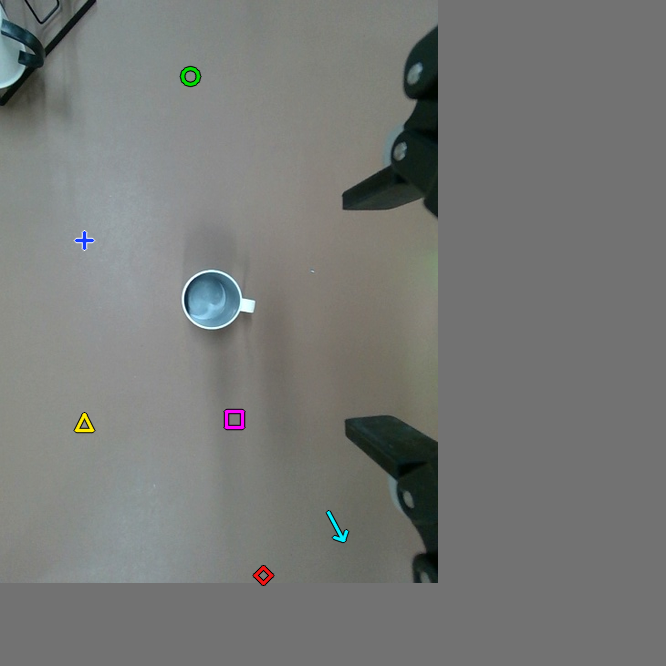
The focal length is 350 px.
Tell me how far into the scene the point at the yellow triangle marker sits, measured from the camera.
The depth is 547mm.
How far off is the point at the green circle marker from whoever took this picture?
Around 566mm.
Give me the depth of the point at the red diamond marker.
About 600mm.
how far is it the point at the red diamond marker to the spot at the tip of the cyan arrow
~155mm
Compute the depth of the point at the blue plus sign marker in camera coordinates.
It's about 543mm away.
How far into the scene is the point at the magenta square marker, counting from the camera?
It's about 588mm away.
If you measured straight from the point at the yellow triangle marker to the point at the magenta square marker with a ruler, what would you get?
Just about 239mm.
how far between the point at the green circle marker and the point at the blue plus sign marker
Roughly 314mm in a straight line.
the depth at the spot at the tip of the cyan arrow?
About 625mm.
